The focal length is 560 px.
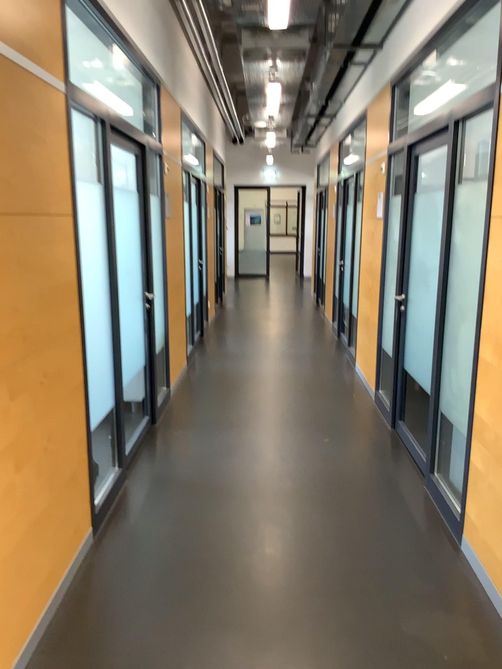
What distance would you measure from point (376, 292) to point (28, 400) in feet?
11.4

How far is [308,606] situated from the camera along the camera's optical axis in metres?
2.27

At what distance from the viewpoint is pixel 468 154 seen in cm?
284

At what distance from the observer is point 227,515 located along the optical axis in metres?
2.97

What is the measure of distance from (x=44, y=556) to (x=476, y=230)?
7.89 ft

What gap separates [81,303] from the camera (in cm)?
259

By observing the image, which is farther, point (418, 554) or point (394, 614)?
point (418, 554)

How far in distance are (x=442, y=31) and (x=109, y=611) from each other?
3.34 meters

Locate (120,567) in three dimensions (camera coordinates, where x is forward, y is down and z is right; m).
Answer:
(2.52, 1.09, -0.59)

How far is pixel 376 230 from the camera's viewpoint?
474 centimetres

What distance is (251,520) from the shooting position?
2.92 metres

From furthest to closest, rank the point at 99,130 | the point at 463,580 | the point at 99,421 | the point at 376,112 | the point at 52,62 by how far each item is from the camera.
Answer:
the point at 376,112 → the point at 99,421 → the point at 99,130 → the point at 463,580 → the point at 52,62

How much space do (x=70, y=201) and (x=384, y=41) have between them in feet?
10.8

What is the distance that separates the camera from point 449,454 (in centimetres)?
298

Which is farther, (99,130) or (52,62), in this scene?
(99,130)

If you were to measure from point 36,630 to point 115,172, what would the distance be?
2400mm

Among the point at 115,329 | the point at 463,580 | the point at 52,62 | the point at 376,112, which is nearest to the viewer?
the point at 52,62

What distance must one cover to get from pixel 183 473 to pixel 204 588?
112 centimetres

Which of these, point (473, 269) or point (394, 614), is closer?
point (394, 614)

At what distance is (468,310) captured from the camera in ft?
9.26

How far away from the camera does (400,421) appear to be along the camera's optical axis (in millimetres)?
4312

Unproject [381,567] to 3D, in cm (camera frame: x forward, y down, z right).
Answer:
(252, 109, 60)

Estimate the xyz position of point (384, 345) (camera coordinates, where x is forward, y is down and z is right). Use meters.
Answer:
(4.63, 0.15, 1.12)
